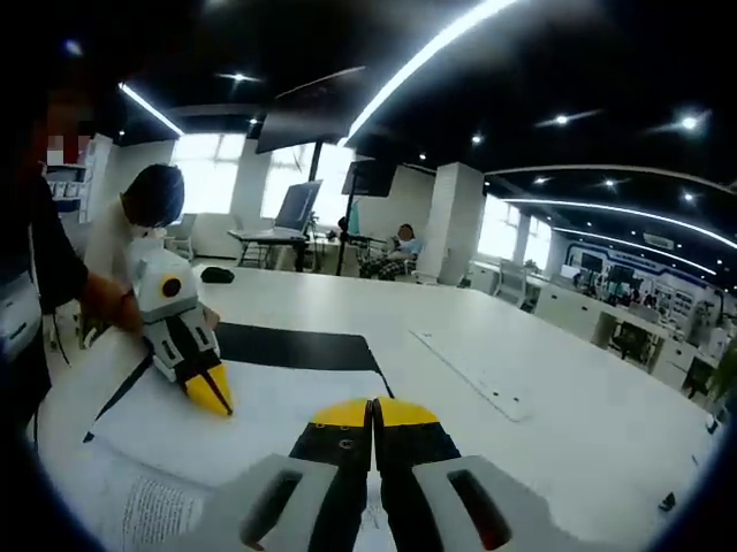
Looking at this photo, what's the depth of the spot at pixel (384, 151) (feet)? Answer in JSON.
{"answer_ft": 14.3}
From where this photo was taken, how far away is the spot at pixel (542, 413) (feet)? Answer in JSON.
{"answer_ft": 0.8}
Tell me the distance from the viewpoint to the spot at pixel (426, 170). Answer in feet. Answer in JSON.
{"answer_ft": 15.9}
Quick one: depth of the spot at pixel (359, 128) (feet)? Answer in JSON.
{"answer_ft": 11.6}
